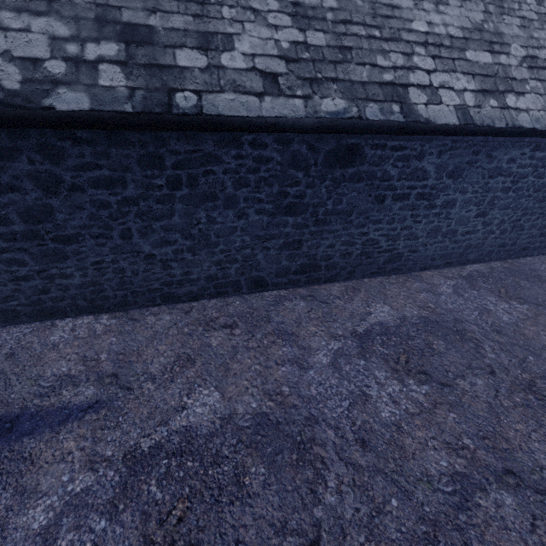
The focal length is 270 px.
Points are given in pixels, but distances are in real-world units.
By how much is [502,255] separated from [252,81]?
6.85 meters

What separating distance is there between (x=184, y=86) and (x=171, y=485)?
4.27m

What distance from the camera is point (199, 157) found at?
3.55 meters

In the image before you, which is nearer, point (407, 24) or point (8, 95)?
point (8, 95)

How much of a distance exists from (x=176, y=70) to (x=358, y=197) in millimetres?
3103

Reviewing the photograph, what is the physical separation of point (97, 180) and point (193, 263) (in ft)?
5.49

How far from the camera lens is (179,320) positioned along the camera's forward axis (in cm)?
445

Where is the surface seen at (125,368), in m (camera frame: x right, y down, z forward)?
(-1.98, 1.29, 3.66)

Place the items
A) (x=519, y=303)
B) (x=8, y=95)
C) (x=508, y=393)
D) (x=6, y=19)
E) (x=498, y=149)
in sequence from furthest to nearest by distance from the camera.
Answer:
(x=519, y=303) > (x=498, y=149) > (x=508, y=393) > (x=6, y=19) > (x=8, y=95)

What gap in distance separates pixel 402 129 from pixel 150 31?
3.46m

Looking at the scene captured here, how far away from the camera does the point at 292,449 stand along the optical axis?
297 cm

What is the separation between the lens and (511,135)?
14.6 feet

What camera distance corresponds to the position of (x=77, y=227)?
3627 millimetres

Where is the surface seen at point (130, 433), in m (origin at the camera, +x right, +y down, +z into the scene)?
(-1.58, 1.77, 3.01)

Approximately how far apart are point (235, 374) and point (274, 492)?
1.39 meters

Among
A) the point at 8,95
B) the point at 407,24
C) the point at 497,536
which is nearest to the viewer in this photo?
the point at 497,536

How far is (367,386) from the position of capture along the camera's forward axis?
12.0 ft

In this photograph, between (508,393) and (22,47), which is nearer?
(22,47)

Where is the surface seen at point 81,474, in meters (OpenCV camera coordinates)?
(-1.88, 1.98, 2.68)

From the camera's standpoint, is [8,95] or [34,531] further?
[8,95]

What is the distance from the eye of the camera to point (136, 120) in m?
3.00

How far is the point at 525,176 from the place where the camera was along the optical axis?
208 inches

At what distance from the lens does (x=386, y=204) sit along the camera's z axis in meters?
4.78
